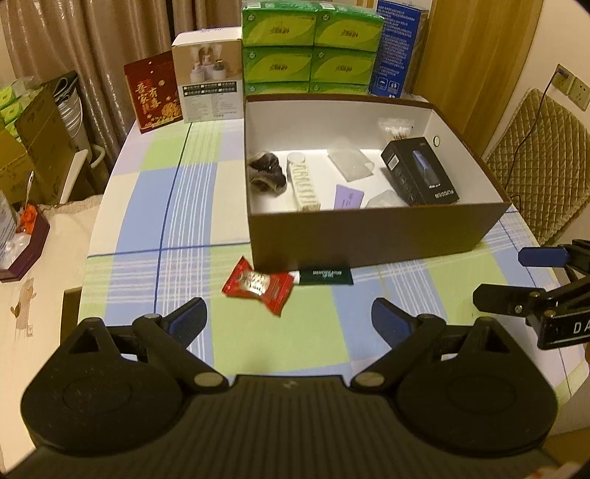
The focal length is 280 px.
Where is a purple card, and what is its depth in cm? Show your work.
Pixel: (349, 197)
Edge pixels: (334, 196), (362, 199)
Apparent span = √((362 - 334)² + (199 - 196)²) = 28 px
Actual span ≈ 4.3 cm
Distance from the camera = focal length × actual span / apparent span = 280 × 4.3 / 28 = 43.0 cm
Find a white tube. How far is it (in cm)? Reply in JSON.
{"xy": [303, 182], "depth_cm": 37.0}
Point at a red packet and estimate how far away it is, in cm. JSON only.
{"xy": [153, 92], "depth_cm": 43.9}
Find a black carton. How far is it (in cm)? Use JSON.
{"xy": [420, 175], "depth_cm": 37.6}
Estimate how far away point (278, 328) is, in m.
0.295
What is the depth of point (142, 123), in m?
0.479
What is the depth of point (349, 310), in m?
0.312
